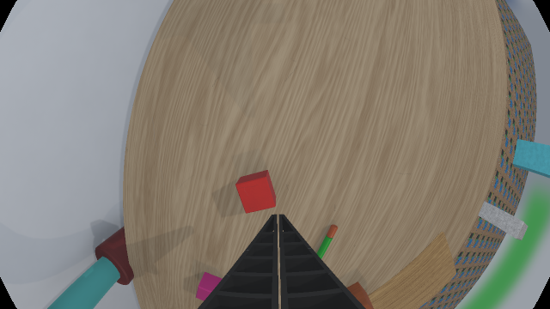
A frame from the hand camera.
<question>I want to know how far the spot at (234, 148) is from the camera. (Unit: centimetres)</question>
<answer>17.6 centimetres</answer>
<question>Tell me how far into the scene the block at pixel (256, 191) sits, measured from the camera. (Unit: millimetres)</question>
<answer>157 millimetres</answer>
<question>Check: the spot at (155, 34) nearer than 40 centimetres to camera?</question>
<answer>yes</answer>
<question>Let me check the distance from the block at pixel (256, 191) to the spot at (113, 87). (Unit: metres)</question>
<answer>0.269 metres</answer>
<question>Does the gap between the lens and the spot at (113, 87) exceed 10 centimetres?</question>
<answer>yes</answer>
